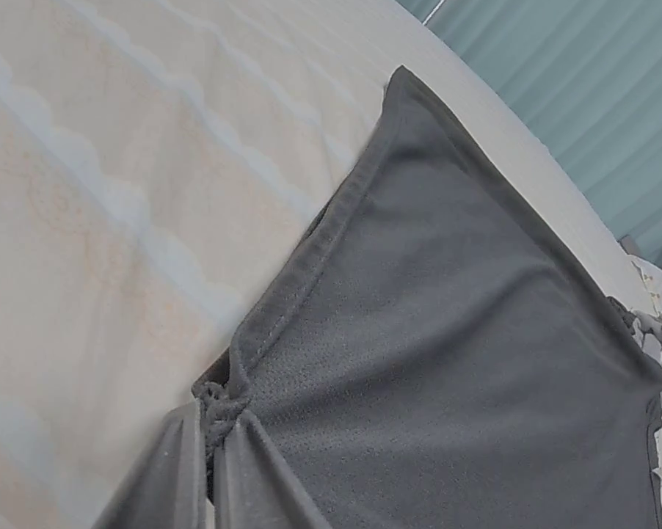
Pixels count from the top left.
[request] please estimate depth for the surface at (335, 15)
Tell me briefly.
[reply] The camera sees the surface at (335, 15) at a depth of 466mm.
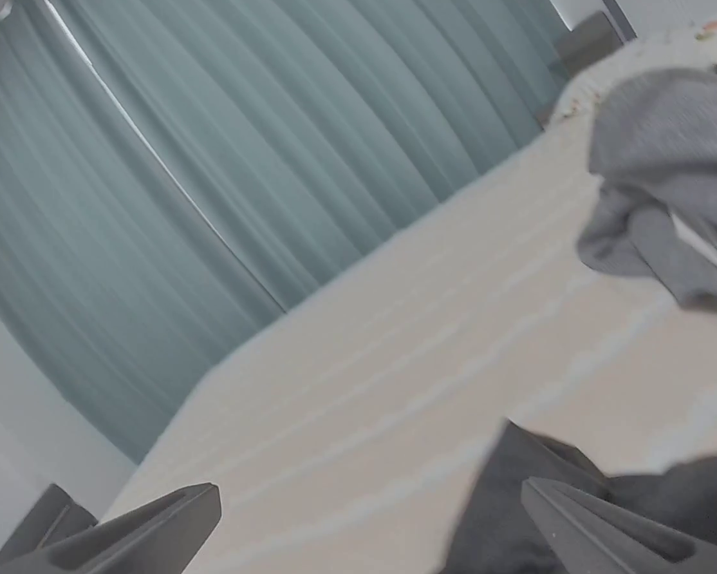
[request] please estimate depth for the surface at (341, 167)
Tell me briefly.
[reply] The camera sees the surface at (341, 167) at a depth of 1263mm.
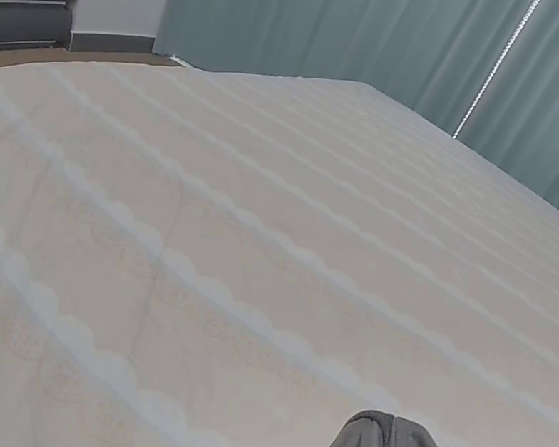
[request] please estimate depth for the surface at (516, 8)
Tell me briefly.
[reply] The camera sees the surface at (516, 8) at a depth of 991mm.
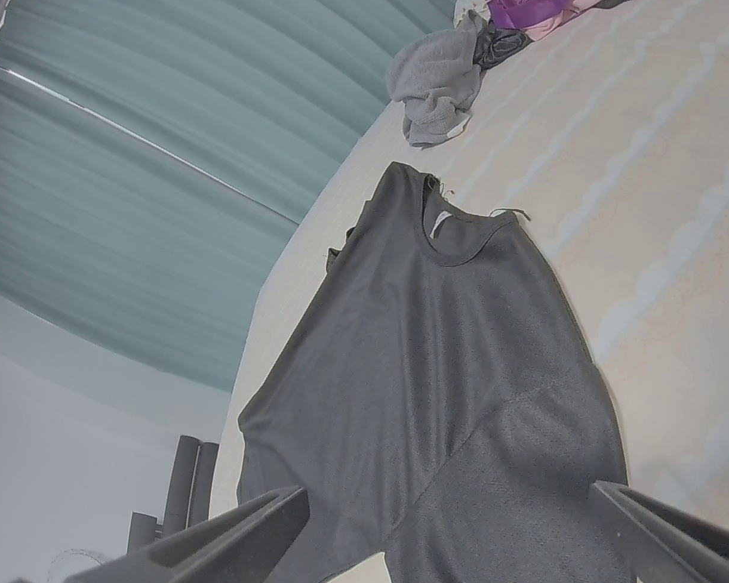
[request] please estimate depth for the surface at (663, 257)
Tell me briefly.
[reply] The camera sees the surface at (663, 257) at a depth of 111mm.
